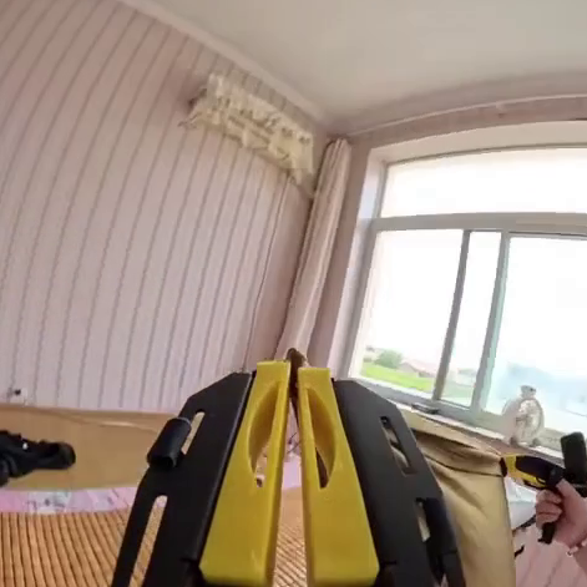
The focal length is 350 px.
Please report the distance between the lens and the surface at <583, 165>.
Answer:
171.4 cm
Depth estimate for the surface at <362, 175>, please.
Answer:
265.8 cm
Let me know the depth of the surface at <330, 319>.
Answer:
256.5 cm
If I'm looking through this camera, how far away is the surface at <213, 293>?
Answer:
221.8 cm
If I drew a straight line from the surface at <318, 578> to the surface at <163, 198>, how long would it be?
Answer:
212.4 cm
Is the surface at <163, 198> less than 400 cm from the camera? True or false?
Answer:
True
